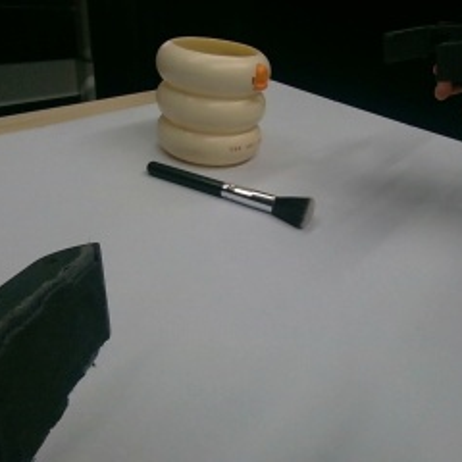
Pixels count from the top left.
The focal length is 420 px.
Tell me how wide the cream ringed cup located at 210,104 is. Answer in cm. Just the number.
9.7
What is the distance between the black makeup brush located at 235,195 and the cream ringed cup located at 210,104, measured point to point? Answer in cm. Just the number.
8.4
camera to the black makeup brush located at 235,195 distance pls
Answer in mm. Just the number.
345
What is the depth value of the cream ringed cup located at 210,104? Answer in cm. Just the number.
36.0
